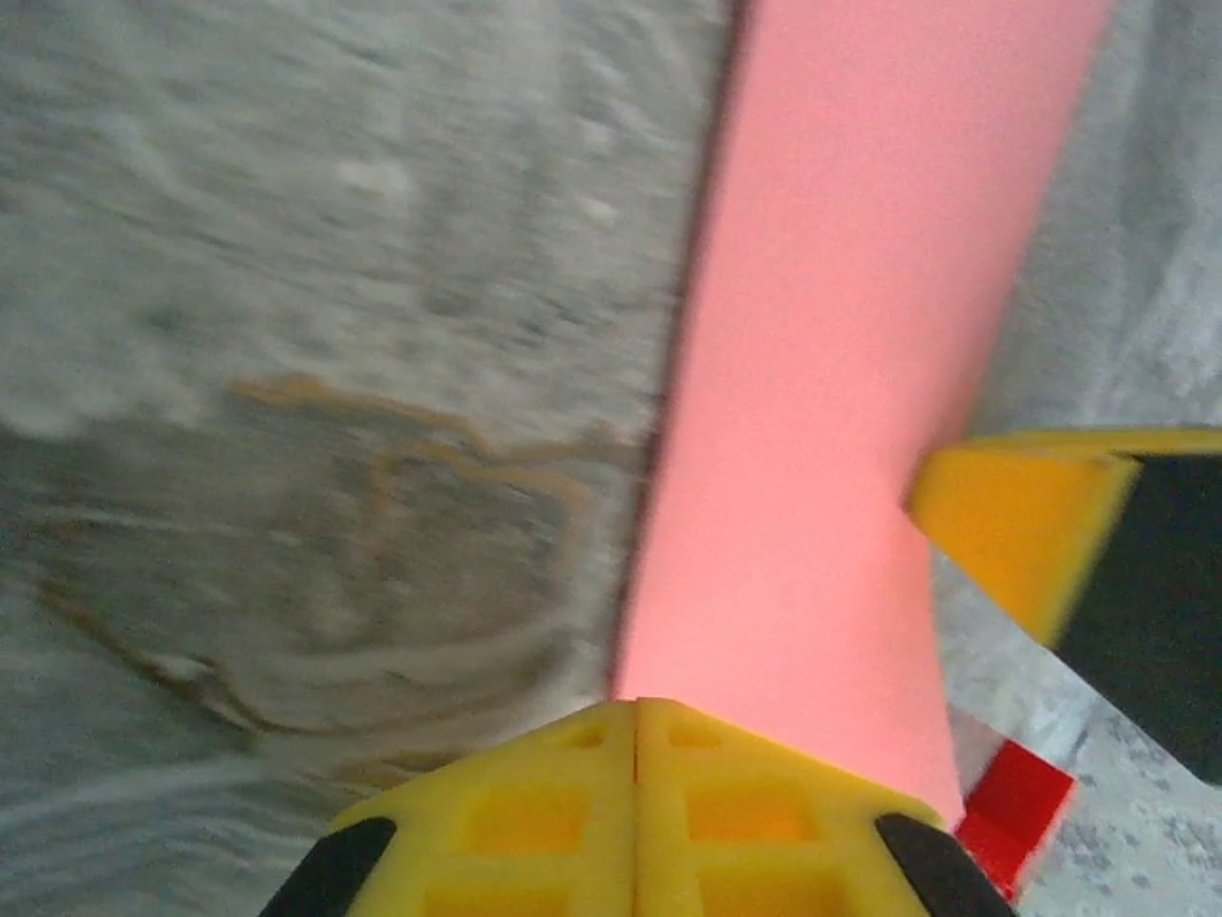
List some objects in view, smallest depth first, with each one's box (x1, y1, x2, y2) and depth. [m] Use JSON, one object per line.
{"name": "pink foam strip", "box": [617, 0, 1106, 823], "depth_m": 0.104}
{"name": "yellow and black object", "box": [909, 428, 1222, 783], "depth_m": 0.124}

